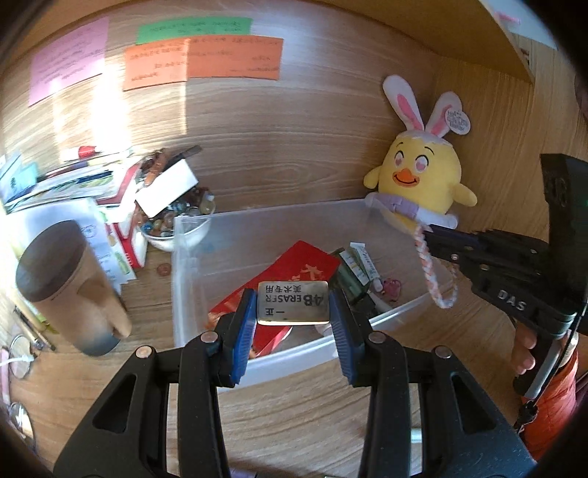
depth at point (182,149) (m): 0.268
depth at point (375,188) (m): 0.427
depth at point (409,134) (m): 0.313
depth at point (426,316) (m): 0.242
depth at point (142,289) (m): 0.224
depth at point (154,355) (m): 0.065
